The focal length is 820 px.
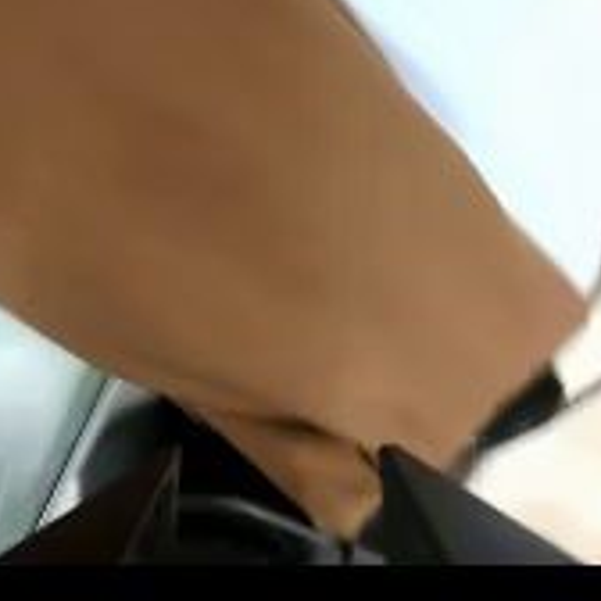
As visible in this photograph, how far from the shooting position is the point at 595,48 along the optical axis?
393 mm

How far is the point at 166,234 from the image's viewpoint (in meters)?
0.323

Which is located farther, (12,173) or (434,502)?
(12,173)

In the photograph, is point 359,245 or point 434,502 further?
point 359,245

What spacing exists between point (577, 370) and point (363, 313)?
175 mm

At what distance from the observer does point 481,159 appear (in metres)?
0.403

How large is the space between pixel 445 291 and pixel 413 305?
0.017 meters

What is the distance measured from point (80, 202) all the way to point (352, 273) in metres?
0.114

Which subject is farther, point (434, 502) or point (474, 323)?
point (474, 323)

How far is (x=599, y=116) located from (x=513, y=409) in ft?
0.538

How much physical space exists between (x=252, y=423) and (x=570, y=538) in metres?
0.263

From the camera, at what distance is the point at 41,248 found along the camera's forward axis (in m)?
0.317

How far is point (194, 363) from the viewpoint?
13.44 inches

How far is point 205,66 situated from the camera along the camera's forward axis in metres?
0.302

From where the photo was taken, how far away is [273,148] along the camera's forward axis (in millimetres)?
316

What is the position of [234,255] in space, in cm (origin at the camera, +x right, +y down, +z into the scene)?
(-2.7, -1.8, 33.2)

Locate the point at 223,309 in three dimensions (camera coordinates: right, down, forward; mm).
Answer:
(-32, 4, 337)

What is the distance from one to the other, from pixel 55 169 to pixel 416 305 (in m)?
0.162

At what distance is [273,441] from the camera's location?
0.365 meters

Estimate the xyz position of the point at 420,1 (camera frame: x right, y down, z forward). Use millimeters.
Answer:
(53, -132, 367)

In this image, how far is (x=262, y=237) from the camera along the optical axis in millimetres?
332
